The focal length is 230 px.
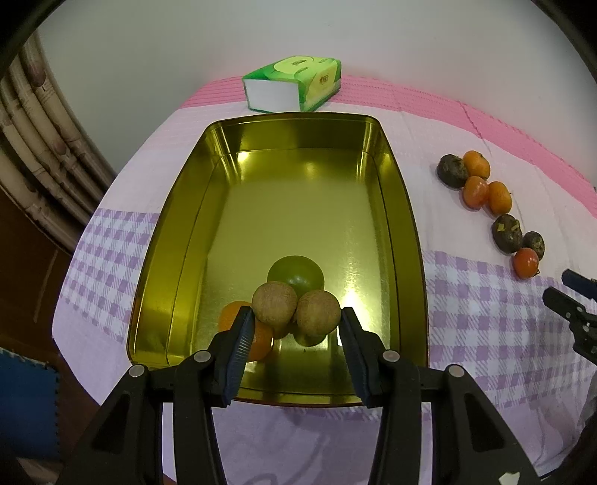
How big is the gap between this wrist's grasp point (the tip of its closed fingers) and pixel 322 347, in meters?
0.037

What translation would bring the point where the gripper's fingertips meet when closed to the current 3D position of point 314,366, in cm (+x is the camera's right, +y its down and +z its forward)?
(1.2, 4.0, 0.9)

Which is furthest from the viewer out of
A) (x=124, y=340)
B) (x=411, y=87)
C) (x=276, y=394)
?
(x=411, y=87)

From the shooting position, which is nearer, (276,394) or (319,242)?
(276,394)

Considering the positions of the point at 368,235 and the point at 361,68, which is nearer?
the point at 368,235

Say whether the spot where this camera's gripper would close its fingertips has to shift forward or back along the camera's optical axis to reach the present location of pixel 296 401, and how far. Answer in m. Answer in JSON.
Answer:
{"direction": "back", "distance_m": 0.032}

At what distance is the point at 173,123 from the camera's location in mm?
312

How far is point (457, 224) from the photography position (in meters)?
0.183

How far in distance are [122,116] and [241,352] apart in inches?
33.26

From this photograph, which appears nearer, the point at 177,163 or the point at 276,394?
the point at 276,394

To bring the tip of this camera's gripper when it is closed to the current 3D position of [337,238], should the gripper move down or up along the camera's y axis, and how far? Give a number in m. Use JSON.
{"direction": "up", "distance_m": 0.047}

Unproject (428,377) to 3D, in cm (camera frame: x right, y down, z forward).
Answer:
(4.9, 4.6, 6.6)

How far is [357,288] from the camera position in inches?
6.39

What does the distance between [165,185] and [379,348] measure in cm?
26.8

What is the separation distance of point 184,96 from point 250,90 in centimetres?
34.2

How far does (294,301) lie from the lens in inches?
4.42

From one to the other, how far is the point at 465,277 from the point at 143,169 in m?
0.401

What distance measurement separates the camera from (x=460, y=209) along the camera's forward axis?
0.191 meters

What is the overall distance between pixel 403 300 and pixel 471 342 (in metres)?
0.076

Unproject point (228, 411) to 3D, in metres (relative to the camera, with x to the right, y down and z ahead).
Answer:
(-0.048, 0.110, 0.128)

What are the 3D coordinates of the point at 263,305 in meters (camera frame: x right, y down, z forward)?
(-0.016, 0.025, 0.108)

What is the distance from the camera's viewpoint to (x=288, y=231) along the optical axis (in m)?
0.189

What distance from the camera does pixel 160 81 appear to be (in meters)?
0.394

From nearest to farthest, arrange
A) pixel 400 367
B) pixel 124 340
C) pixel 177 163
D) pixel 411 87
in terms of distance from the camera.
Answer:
pixel 400 367
pixel 124 340
pixel 177 163
pixel 411 87

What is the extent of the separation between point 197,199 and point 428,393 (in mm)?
221

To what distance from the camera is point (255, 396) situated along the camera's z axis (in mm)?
104

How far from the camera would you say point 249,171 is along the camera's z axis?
0.224 meters
